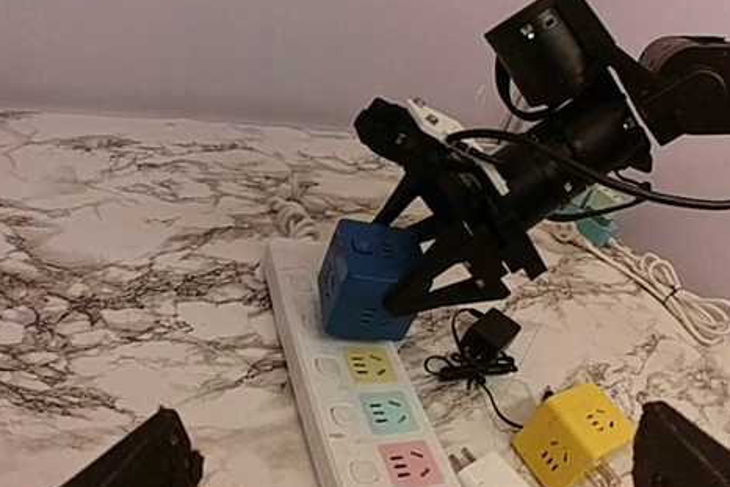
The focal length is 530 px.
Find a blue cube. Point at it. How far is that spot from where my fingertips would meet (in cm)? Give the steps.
Where the fingertips would meet: at (412, 443), depth ~ 9.3 cm
Blue cube: at (368, 259), depth ~ 34.0 cm
Ahead = object depth - fingertip depth = 34.0 - 9.3 = 24.7 cm
Right of the fingertips ~ -2.6 cm
Down from the fingertips ~ 0.6 cm
Distance = sqrt(ahead**2 + right**2 + down**2) = sqrt(24.7**2 + (-2.6)**2 + 0.6**2) = 24.8 cm
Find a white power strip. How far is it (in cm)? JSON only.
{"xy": [386, 475], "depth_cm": 27.5}
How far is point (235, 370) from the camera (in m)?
0.339
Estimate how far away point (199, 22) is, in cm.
61.0
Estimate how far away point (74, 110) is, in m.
0.566
